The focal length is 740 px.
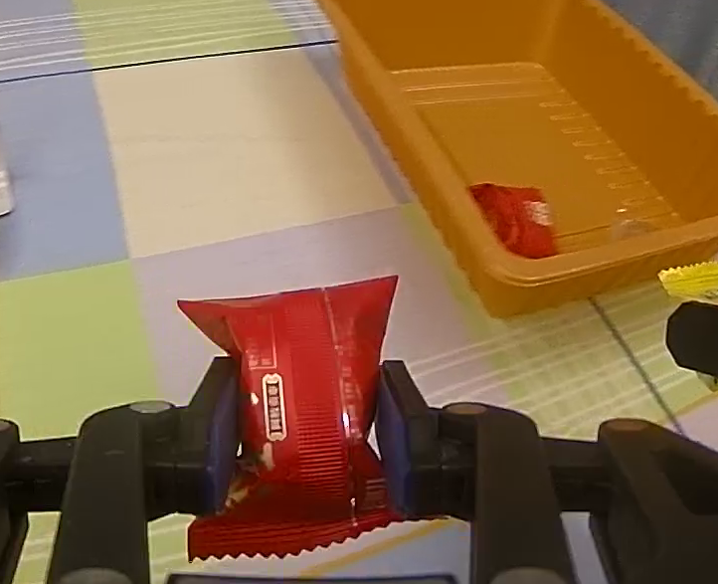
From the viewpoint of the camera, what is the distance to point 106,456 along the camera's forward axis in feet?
0.291

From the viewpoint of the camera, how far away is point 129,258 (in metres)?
0.350

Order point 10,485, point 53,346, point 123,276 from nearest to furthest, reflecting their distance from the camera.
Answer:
point 10,485, point 53,346, point 123,276

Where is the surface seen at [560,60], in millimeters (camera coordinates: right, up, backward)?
(150, 167, -515)

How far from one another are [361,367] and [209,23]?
0.429 m

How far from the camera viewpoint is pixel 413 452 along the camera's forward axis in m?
0.106

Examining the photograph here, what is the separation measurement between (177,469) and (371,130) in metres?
0.374

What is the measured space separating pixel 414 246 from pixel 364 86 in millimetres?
109

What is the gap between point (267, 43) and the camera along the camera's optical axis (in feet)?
1.635

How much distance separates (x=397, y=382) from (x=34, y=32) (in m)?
0.455

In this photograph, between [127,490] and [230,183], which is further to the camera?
[230,183]

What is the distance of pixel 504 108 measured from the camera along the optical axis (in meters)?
0.487

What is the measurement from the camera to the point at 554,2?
0.507 meters

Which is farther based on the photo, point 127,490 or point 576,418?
point 576,418

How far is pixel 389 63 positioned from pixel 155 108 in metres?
0.162

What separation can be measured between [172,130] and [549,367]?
25.0 cm

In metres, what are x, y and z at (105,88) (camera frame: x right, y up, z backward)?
(-0.160, 0.127, -0.439)

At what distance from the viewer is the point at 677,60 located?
3.744ft

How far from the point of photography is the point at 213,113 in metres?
0.438

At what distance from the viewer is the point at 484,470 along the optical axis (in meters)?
0.090

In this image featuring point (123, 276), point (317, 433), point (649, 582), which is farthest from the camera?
point (123, 276)

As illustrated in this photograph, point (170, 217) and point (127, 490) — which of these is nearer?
point (127, 490)

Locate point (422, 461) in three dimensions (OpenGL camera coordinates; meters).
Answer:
(0.009, -0.024, -0.104)
